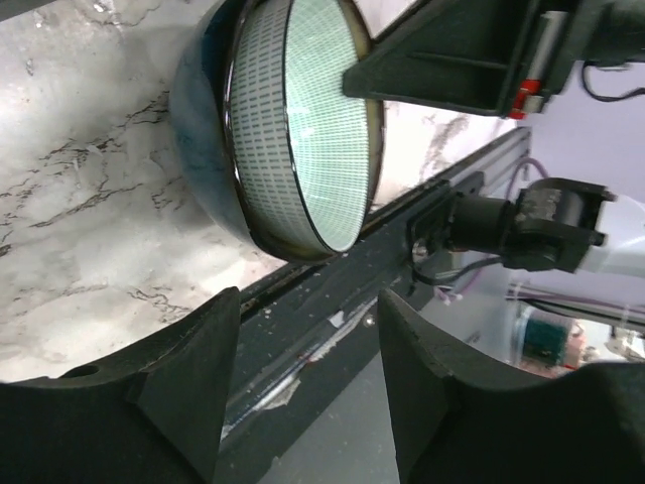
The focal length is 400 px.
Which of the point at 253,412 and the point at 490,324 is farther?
the point at 490,324

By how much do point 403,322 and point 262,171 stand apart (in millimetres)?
68

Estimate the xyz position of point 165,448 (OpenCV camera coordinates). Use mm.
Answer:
(-32, 41, 79)

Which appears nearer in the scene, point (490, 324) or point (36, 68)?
point (36, 68)

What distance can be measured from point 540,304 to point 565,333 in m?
0.172

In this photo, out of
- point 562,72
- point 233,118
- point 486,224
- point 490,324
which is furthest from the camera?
point 490,324

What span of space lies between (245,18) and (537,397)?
0.137 meters

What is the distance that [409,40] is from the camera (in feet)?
0.623

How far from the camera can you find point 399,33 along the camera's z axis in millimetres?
189

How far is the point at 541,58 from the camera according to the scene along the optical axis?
0.583 feet

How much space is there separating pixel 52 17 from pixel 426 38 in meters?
0.158

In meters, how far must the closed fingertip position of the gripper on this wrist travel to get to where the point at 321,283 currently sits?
0.159

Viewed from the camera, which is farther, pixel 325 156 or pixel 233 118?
pixel 325 156

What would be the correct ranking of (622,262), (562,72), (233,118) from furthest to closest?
(622,262), (562,72), (233,118)

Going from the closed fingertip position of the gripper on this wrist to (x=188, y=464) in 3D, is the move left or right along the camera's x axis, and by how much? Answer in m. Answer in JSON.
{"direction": "left", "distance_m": 0.026}

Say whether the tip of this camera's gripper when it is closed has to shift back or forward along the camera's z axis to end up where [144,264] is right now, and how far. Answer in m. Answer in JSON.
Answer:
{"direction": "forward", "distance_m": 0.045}

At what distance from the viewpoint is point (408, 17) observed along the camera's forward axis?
19.8 cm

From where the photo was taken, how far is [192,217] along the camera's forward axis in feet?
0.690

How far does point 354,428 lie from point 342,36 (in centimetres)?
33.9

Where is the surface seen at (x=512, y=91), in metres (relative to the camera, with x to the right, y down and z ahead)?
(0.089, -0.074, 0.187)

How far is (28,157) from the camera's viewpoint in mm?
151

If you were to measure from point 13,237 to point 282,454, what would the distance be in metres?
0.239

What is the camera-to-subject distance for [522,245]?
383 mm

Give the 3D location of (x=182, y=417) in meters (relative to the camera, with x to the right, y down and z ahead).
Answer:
(-0.032, 0.039, 0.089)

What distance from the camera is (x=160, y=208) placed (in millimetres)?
196

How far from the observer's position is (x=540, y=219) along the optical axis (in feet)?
1.212

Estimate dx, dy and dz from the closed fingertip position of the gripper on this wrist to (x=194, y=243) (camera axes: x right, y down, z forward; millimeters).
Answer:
(-65, -21, 65)
